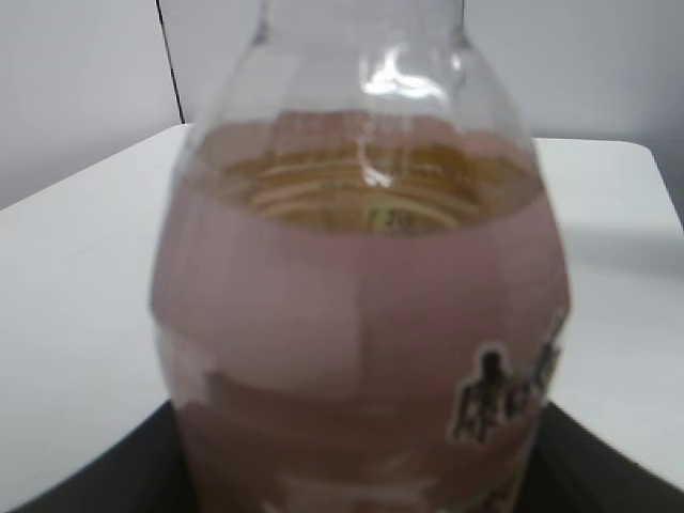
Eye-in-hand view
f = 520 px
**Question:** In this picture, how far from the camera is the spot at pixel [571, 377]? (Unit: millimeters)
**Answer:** ~256 millimeters

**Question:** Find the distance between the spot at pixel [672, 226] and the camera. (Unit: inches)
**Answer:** ~14.8 inches

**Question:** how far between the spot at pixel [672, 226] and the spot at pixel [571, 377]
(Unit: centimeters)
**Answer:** ~18.9 centimeters

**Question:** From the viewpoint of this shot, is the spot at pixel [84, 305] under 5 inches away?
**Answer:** No

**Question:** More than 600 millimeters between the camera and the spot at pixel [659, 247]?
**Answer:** No

